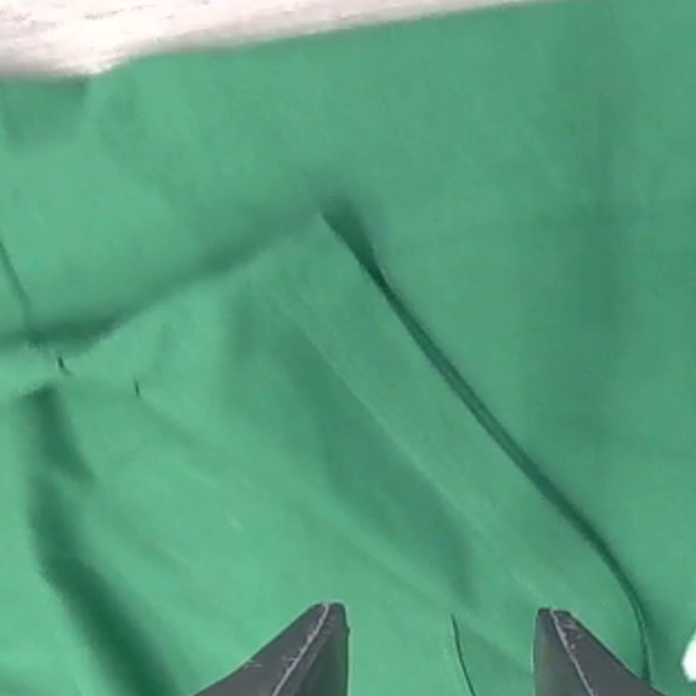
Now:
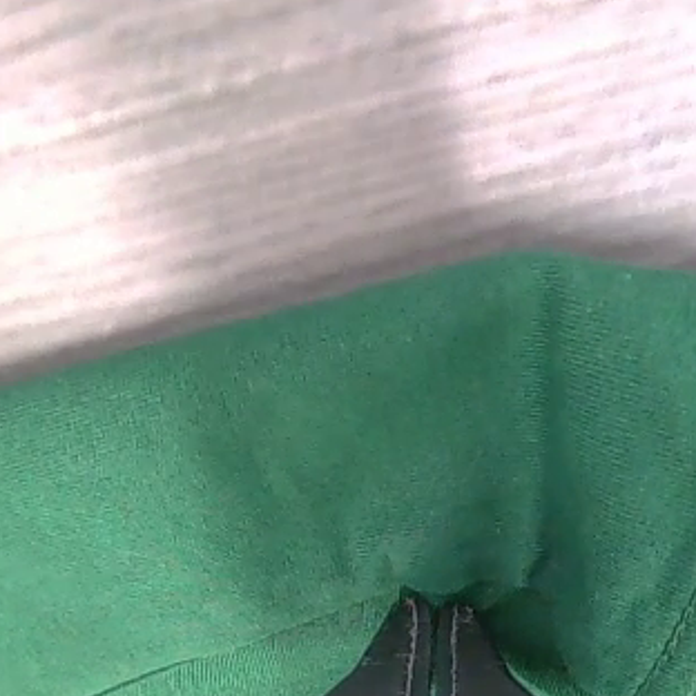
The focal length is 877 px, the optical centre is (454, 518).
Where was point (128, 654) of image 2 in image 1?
[430, 181]
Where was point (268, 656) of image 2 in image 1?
[519, 197]
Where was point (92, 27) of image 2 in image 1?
out of view
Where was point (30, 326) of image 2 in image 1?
out of view
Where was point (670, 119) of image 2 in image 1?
out of view
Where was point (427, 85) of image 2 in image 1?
out of view
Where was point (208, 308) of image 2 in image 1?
out of view
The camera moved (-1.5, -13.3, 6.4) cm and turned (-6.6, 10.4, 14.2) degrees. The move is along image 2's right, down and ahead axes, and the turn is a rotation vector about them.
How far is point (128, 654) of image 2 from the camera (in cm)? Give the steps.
Match in image 1: (430, 181)
Lens distortion: small
Corrected for the turn = (430, 181) rotated by (6.6, -10.4, -14.2) degrees = (161, 86)
Disparity in y = 86 - 654 = -568 px
Pixels from centre = 86 - 518 = -432 px
Depth = (focal length · move down - pixels from centre · move ahead) / disparity = (877 · (-13.3) - (-432) · 6.4) / (-568) = (-11664.1 - (-2764.8)) / (-568) = -8899.3 / (-568) = 15.7 cm
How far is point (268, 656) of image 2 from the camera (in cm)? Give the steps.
Match in image 1: (519, 197)
Lens distortion: small
Corrected for the turn = (519, 197) rotated by (6.6, -10.4, -14.2) degrees = (261, 87)
Disparity in y = 87 - 656 = -569 px
Pixels from centre = 87 - 518 = -431 px
Depth = (focal length · move down - pixels from centre · move ahead) / disparity = (877 · (-13.3) - (-431) · 6.4) / (-569) = (-11664.1 - (-2758.4)) / (-569) = -8905.7 / (-569) = 15.7 cm
